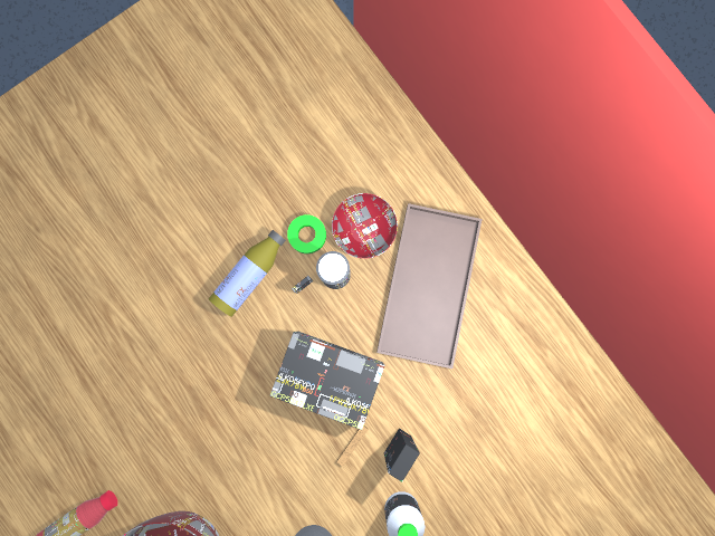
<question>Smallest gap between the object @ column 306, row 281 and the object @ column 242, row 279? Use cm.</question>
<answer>5 cm</answer>
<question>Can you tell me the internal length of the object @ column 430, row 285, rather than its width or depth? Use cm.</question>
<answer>26 cm</answer>
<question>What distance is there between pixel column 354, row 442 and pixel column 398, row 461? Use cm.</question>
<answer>15 cm</answer>
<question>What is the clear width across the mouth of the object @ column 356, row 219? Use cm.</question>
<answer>11 cm</answer>
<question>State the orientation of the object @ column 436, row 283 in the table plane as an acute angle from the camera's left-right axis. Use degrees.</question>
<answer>78 deg</answer>
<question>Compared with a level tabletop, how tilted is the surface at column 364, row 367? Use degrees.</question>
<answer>0 deg</answer>
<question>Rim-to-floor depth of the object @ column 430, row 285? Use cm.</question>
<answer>2 cm</answer>
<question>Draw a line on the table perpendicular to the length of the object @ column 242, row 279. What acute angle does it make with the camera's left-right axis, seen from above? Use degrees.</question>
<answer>38 deg</answer>
